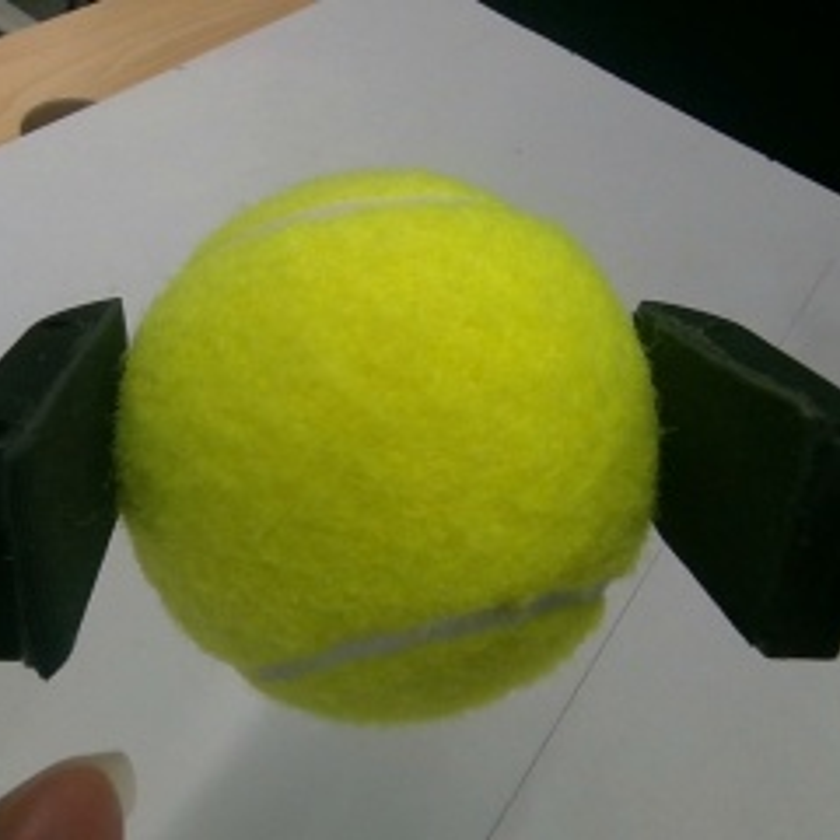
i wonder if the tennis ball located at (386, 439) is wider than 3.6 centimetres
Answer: yes
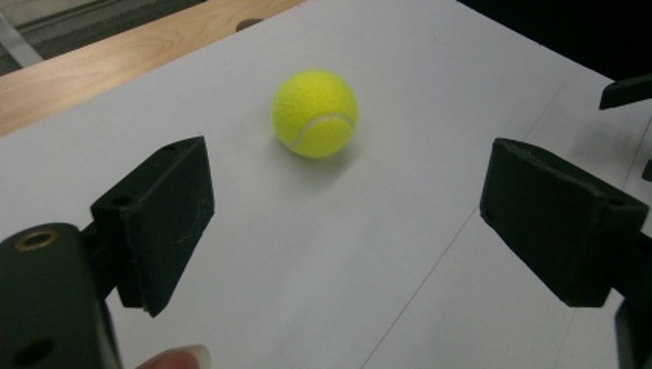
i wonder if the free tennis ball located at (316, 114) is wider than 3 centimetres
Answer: yes
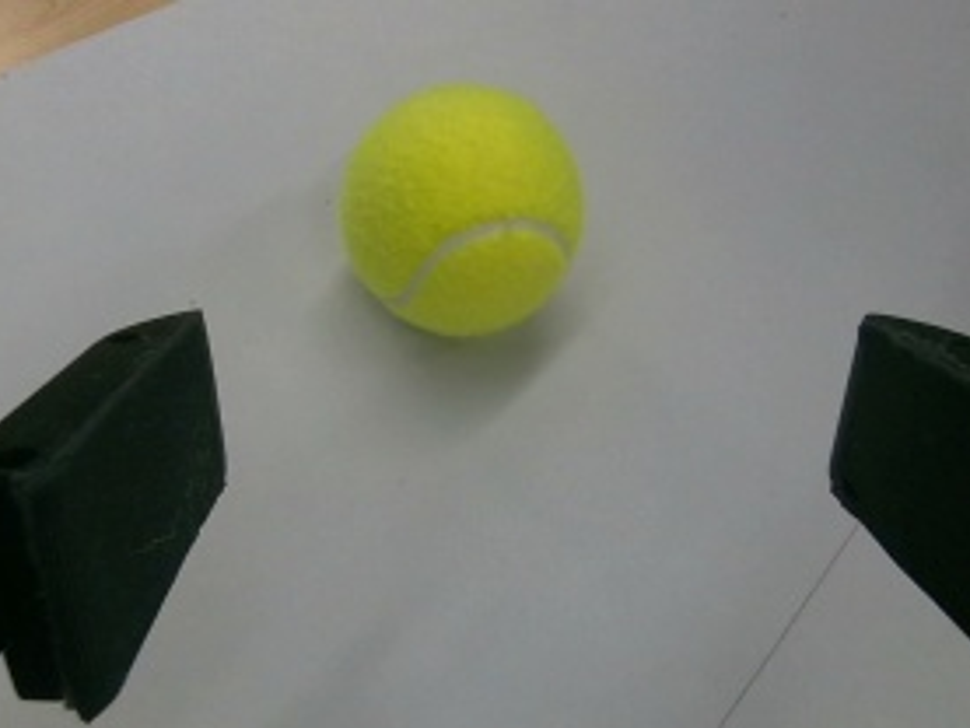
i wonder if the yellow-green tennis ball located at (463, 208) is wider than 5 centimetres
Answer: yes
